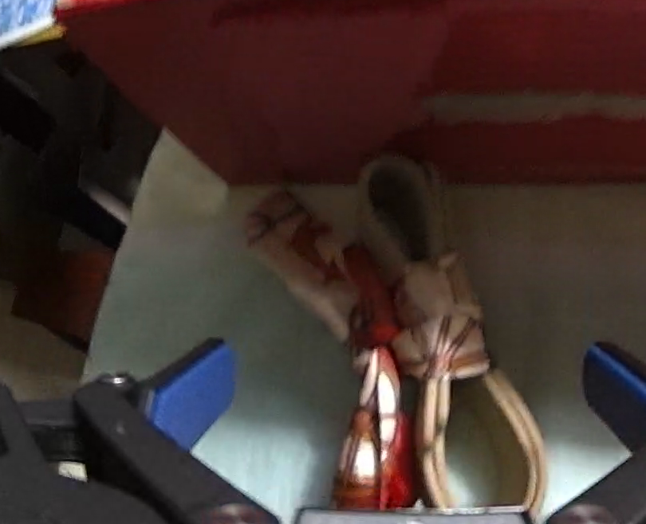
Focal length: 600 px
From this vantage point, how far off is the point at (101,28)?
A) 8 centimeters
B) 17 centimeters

B) 17 centimeters

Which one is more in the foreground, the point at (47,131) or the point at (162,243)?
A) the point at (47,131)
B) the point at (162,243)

B) the point at (162,243)

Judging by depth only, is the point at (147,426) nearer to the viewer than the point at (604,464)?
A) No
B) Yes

B) Yes

